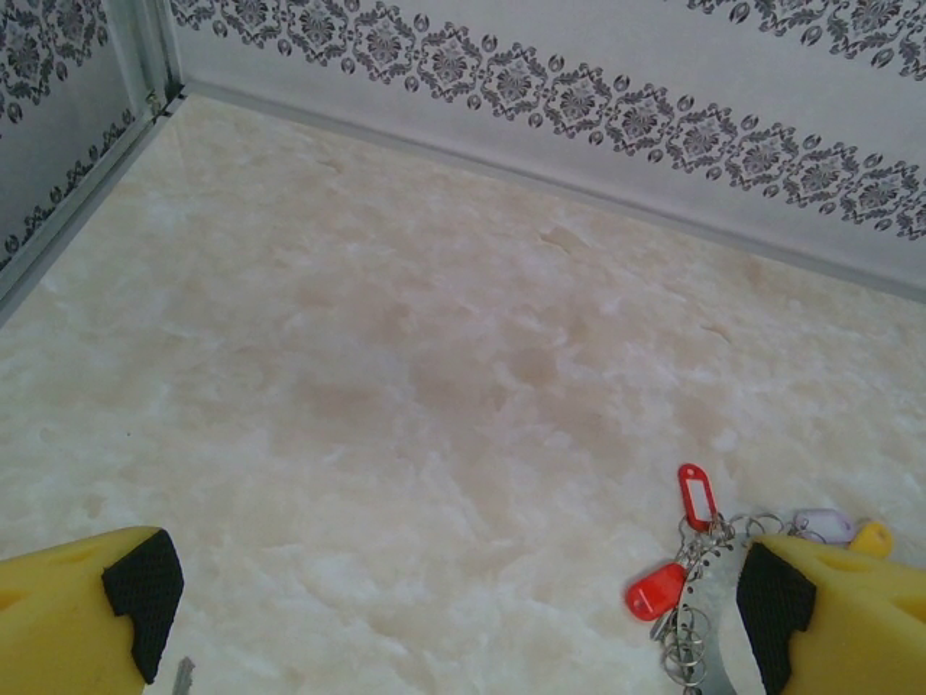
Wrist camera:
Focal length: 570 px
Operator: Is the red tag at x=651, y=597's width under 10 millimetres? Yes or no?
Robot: no
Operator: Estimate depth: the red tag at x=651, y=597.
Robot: 345 millimetres
